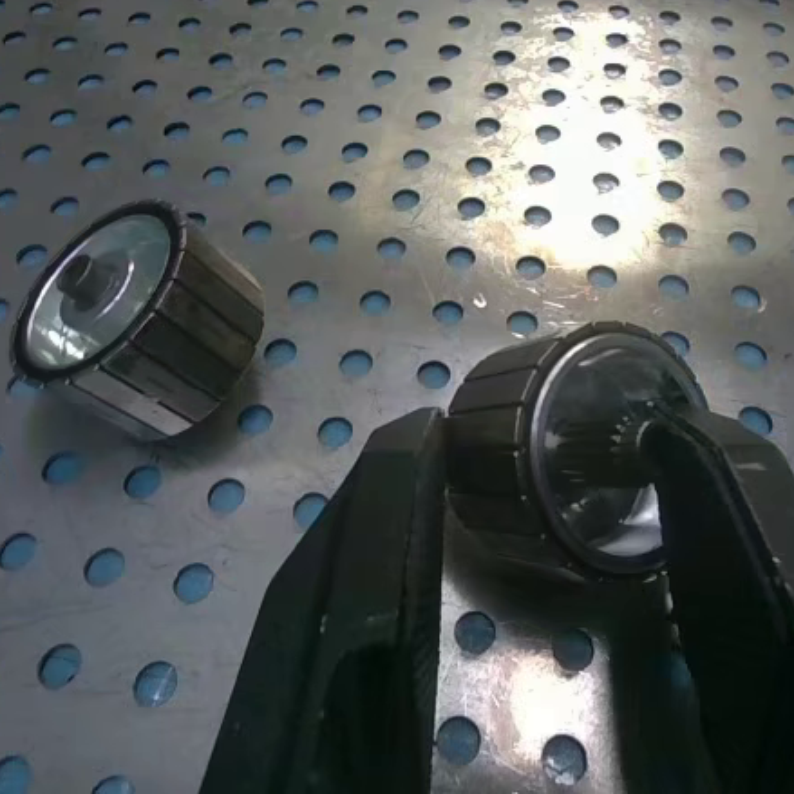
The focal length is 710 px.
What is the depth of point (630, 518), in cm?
10.9
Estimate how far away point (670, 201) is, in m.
0.161
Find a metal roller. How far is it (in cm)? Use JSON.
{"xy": [140, 322], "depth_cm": 10.4}
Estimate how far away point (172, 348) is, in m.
0.108
